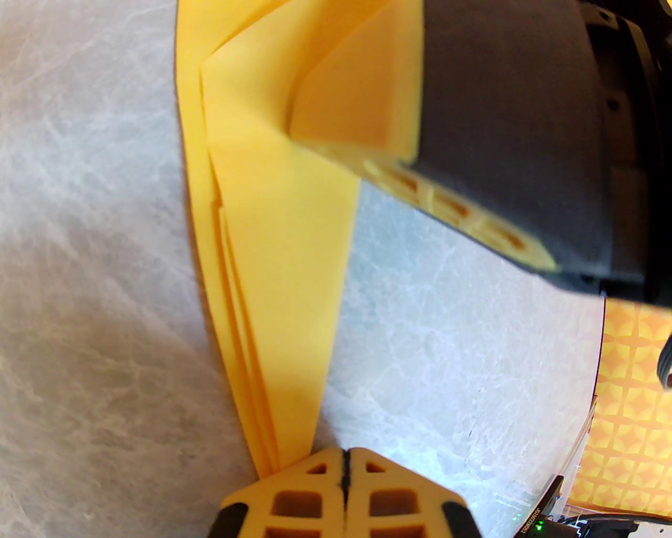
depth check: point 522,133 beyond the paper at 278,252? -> No
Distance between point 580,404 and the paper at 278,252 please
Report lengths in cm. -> 44.0 cm
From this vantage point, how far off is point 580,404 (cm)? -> 33.5 cm
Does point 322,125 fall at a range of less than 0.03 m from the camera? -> No
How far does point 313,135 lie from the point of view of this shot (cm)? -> 6.6 cm
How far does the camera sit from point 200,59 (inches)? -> 2.4 in
